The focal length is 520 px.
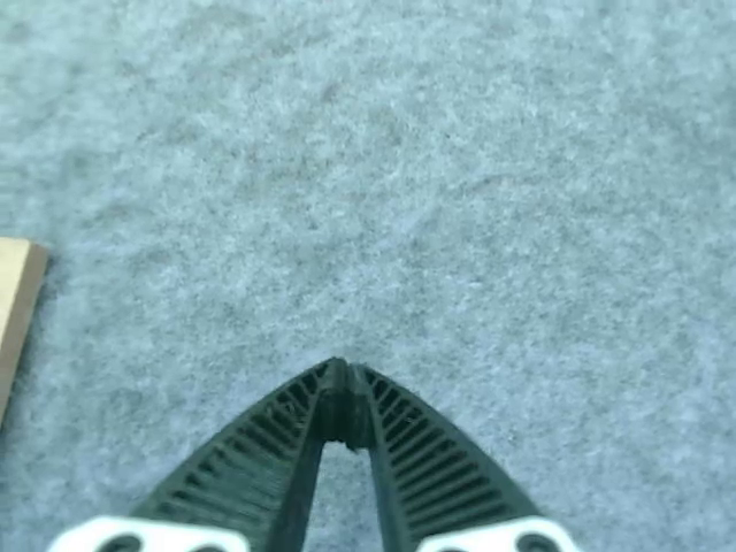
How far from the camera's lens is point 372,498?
0.135 meters

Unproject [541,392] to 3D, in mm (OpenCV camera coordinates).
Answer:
(44, 32, 142)

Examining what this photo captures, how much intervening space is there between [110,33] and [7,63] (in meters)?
0.034

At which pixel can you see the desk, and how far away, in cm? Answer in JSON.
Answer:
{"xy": [483, 174], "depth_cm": 15.5}

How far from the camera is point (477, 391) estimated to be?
142 millimetres

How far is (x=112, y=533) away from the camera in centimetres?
7.3

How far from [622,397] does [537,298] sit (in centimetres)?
3.4

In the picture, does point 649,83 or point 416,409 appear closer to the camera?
point 416,409

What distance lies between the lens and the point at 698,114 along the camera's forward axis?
0.523ft

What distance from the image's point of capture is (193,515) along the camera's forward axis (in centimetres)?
8.0

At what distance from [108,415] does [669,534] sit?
150mm

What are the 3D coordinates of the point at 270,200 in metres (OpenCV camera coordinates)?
(-0.033, -0.022, 0.154)

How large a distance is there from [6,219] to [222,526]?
0.126 meters

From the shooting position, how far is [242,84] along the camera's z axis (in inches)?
6.39

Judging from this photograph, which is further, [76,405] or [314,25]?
[314,25]

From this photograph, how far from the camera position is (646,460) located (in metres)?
0.138

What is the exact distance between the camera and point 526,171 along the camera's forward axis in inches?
6.12

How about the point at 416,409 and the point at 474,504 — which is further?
the point at 416,409
